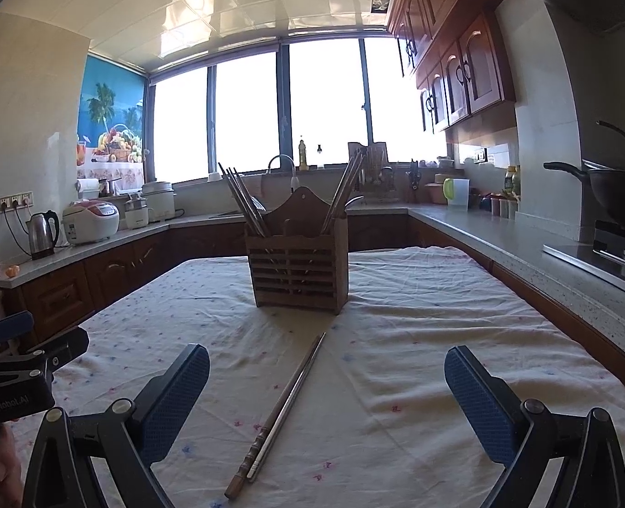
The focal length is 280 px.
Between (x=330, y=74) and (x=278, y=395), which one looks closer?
(x=278, y=395)

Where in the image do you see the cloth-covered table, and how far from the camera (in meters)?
[411,362], 0.270 meters

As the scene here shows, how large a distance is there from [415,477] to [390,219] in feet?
4.564

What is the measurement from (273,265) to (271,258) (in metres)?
0.010

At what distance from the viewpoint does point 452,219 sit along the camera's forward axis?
0.947 metres

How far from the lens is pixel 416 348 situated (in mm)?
296

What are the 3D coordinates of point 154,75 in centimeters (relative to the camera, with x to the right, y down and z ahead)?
(-154.9, -174.6, 203.4)

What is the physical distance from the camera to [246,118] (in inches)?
84.12

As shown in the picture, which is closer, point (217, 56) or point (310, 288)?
point (310, 288)

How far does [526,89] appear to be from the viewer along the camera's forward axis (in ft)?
2.050

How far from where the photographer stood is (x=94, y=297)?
0.991 m

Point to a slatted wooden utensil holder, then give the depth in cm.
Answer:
(297, 268), 41.1 cm

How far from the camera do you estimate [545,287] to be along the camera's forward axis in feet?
1.060

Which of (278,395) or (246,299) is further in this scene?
(246,299)

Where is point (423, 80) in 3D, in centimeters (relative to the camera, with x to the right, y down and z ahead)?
(74.0, -120.1, 157.0)

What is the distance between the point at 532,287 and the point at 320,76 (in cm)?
222.7

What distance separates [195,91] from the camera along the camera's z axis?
209.9 cm

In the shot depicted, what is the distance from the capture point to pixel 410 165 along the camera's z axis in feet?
5.662

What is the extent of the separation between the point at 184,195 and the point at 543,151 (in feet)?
7.743
